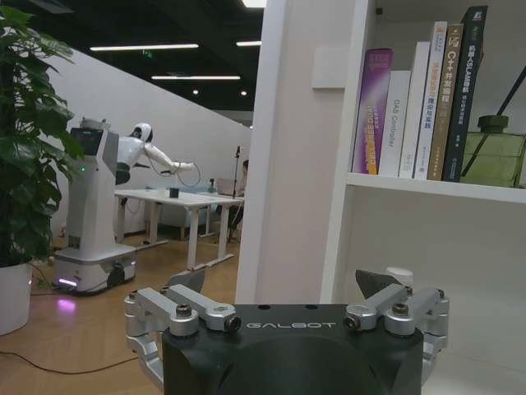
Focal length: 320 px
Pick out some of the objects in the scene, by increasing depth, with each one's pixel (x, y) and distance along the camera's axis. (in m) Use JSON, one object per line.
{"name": "black book", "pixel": [473, 20], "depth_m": 0.468}
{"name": "brown book", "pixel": [454, 32], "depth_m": 0.476}
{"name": "white book", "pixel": [439, 32], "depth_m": 0.483}
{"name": "white book", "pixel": [417, 85], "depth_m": 0.497}
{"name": "white book", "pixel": [398, 90], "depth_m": 0.512}
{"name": "green glass diffuser bottle", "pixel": [492, 156], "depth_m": 0.519}
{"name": "purple book", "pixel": [377, 63], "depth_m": 0.520}
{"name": "green potted plant", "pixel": [35, 142], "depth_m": 1.806}
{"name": "white cylindrical container", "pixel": [15, 281], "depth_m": 1.865}
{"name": "white table", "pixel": [193, 202], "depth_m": 3.137}
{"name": "laptop", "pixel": [223, 186], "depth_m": 4.773}

